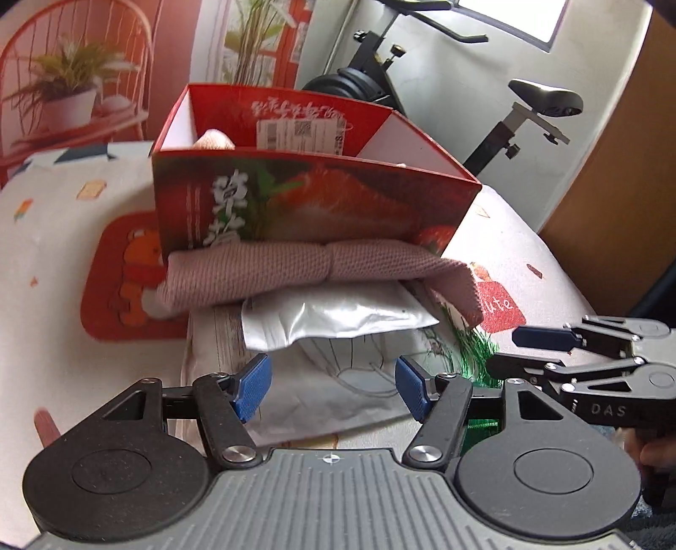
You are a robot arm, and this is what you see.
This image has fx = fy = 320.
The pink towel near (x=282, y=270) sits 0.236 metres from the camera.
The 3D distance between the white pouch near (x=333, y=317) and the dusty-pink knit cloth near (x=304, y=270) comes to 0.042 metres.
The camera is separated from the surface at (x=446, y=365) by 0.271 metres.
Between the red strawberry-print box near (x=320, y=198) and the surface at (x=116, y=118), the one closer to the camera is the red strawberry-print box near (x=320, y=198).
The exercise bike near (x=368, y=59) and the pink towel near (x=282, y=270) are 1.107 metres apart.
The photo places the exercise bike near (x=368, y=59) at a depth of 0.951 metres.
The distance separating the surface at (x=339, y=29) and the surface at (x=435, y=430) is roughly 1.667 metres.
